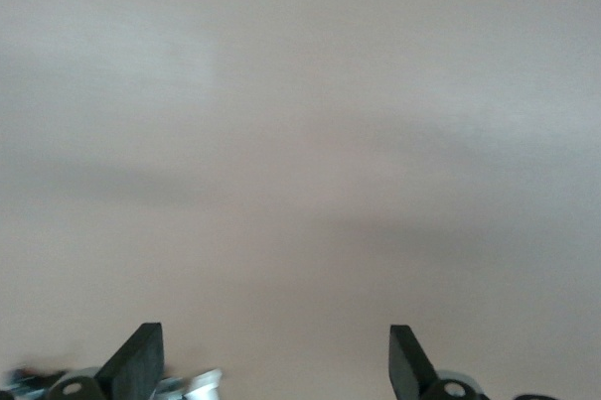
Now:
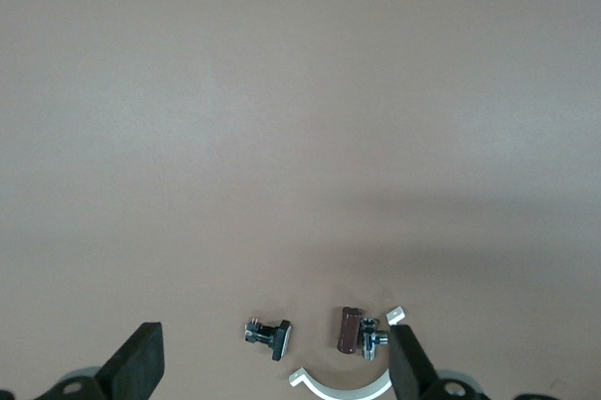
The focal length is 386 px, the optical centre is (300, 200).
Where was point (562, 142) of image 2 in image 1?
[458, 182]
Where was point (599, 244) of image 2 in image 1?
[486, 320]
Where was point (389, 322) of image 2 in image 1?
[192, 391]
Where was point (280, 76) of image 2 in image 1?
[38, 32]
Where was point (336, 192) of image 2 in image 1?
[127, 214]
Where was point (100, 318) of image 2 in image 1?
out of view
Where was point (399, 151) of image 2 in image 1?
[221, 168]
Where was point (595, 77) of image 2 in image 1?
[519, 94]
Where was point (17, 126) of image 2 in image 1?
out of view
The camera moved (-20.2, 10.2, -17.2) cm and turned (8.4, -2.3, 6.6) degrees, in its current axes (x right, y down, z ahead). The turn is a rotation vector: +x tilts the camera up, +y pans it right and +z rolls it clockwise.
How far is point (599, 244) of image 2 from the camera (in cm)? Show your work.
In image 1: (486, 320)
Lens distortion: small
Corrected for the turn = (486, 320) rotated by (-8.4, 2.3, -6.6) degrees = (534, 363)
Disparity in y = 363 − 244 = 119 px
Pixels from centre = 363 − 200 = 163 px
Depth = (focal length × move down − pixels from centre × move ahead) / disparity = (386 × 10.2 − 163 × (-17.2)) / 119 = (3937.2 − (-2803.6)) / 119 = 6740.8 / 119 = 56.6 cm
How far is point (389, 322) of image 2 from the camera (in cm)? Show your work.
In image 1: (192, 391)
Lens distortion: small
Corrected for the turn = (192, 391) rotated by (-8.4, 2.3, -6.6) degrees = (227, 477)
Disparity in x = 227 − 389 = -162 px
Pixels from centre = 227 − 300 = -73 px
Depth = (focal length × move right − pixels from centre × move ahead) / disparity = (386 × (-20.2) − (-73) × (-17.2)) / (-162) = (-7797.2 − 1255.6) / (-162) = -9052.8 / (-162) = 55.9 cm
